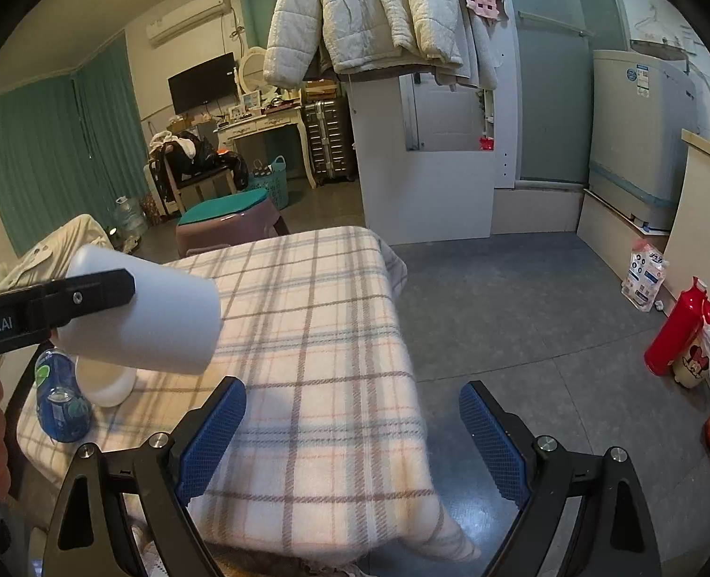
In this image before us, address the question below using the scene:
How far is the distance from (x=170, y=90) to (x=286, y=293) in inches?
122.79

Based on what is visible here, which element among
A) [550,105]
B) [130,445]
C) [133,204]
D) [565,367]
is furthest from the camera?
[133,204]

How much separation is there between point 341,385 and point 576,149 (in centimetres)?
161.0

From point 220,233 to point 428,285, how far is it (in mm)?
776

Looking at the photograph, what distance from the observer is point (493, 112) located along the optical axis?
98.6cm

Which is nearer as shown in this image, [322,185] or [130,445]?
[130,445]

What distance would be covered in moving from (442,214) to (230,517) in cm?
133.6

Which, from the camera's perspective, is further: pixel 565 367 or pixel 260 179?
pixel 260 179

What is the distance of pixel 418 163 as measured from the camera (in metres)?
1.128

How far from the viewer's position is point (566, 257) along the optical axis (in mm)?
1138

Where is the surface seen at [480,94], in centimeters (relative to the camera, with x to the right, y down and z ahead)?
(119.7, -187.6, 214.0)

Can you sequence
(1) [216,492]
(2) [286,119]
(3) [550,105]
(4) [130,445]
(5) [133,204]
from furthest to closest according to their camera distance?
(5) [133,204]
(2) [286,119]
(3) [550,105]
(4) [130,445]
(1) [216,492]

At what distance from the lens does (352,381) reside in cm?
21.4

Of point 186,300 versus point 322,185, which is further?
point 322,185

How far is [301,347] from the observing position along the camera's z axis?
25.0 centimetres

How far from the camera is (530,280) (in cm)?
105.5

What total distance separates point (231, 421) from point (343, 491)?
0.101 metres

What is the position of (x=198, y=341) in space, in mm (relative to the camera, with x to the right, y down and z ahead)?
(-96, 32, 158)

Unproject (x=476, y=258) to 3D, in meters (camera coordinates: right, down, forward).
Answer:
(0.544, -0.136, 1.217)

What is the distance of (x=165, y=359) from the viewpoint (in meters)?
0.146

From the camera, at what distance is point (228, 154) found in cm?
163.9

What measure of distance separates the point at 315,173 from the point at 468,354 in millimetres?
1959

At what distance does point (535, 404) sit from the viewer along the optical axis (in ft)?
2.108
